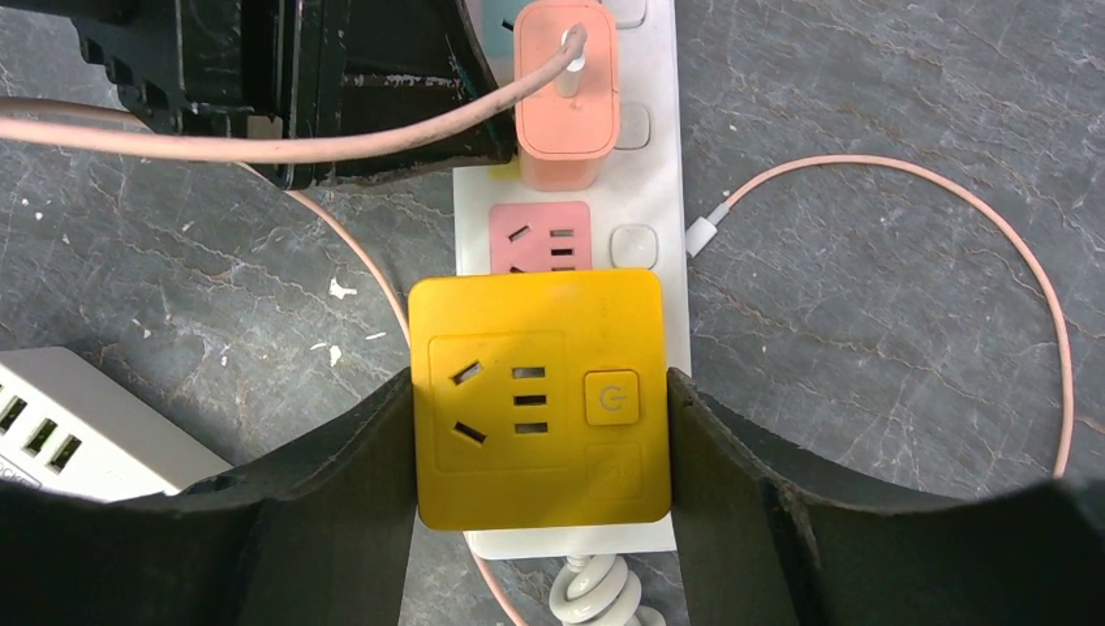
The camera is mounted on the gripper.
### Determine the 3D coordinates of the white power strip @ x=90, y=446 in the camera frame, defined as x right, y down, z forward, and express them in cm.
(-15.1, 4.3, 18.4)

### in camera coordinates (x right, y down, z forward), what is the position of the yellow cube adapter? use cm.
(-0.2, 1.2, 12.7)

